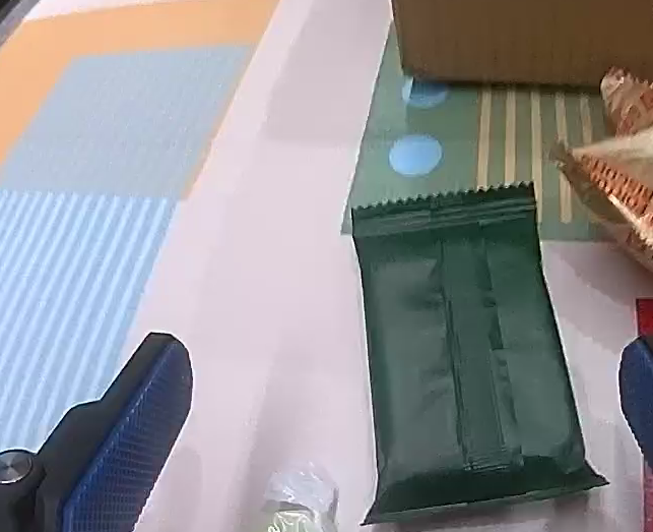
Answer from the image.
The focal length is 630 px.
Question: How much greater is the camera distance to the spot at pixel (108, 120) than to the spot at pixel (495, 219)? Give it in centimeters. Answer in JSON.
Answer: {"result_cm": 7.7}

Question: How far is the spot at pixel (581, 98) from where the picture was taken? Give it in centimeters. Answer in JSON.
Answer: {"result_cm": 19.5}

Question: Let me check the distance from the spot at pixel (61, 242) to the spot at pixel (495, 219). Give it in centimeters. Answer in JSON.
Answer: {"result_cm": 15.0}

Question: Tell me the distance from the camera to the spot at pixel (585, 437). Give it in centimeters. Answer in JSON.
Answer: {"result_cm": 13.8}

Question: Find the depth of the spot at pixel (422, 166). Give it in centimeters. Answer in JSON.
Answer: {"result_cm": 19.5}

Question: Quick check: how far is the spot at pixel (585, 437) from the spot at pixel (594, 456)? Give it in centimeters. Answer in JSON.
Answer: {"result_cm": 0.5}

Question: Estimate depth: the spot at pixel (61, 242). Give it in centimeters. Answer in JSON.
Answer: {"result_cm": 21.3}

